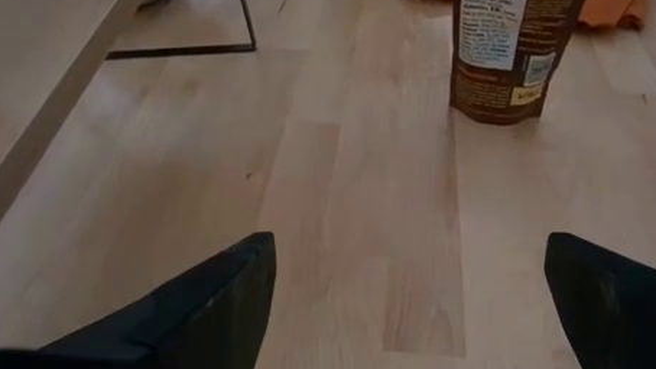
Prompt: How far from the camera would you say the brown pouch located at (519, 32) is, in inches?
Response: About 11.4 in

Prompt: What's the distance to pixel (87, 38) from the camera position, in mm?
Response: About 200 mm

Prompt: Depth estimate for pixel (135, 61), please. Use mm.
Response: About 453 mm

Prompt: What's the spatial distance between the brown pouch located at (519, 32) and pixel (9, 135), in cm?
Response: About 27.4 cm

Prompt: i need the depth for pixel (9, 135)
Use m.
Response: About 0.162 m

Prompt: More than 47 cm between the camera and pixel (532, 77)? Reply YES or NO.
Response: NO

